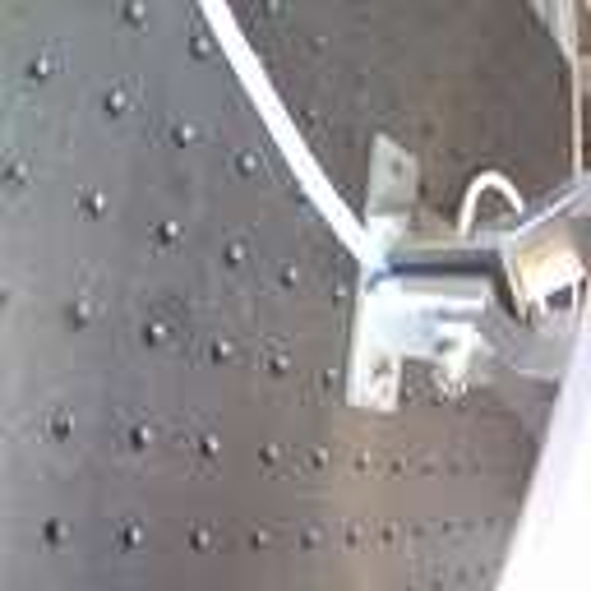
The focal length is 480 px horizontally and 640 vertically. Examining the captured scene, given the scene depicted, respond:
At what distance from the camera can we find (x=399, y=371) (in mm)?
218

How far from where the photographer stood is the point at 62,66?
0.423 feet

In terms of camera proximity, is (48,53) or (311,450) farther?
(311,450)

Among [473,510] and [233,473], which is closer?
[233,473]

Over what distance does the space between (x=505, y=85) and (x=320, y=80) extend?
0.552 ft

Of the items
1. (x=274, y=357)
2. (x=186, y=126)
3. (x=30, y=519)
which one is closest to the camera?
(x=30, y=519)

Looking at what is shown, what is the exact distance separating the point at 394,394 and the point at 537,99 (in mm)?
231

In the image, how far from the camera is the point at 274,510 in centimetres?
17.6

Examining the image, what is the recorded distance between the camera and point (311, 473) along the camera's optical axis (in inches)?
7.37

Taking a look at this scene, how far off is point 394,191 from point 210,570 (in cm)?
14.2

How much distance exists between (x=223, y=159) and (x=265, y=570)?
0.377ft

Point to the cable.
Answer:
(302,150)

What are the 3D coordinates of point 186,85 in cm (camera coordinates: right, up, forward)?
(-3.5, 5.3, 15.5)

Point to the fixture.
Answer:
(380, 186)

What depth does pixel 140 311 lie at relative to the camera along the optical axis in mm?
146

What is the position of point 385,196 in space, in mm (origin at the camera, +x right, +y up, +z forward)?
(42, 33, 209)

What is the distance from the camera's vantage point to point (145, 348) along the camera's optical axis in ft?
0.480

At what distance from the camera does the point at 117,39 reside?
139 mm

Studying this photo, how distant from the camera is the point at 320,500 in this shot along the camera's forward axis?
0.624 ft
